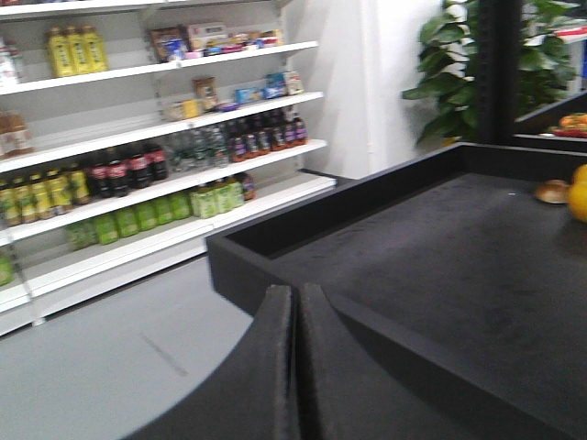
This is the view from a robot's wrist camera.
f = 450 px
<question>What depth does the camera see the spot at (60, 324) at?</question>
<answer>~2063 millimetres</answer>
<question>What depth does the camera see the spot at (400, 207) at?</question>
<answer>~961 millimetres</answer>
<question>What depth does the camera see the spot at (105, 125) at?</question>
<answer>~2455 millimetres</answer>
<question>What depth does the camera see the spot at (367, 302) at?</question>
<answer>~638 millimetres</answer>
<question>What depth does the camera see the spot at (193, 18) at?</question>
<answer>~2606 millimetres</answer>
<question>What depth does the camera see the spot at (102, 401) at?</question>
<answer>~1544 millimetres</answer>
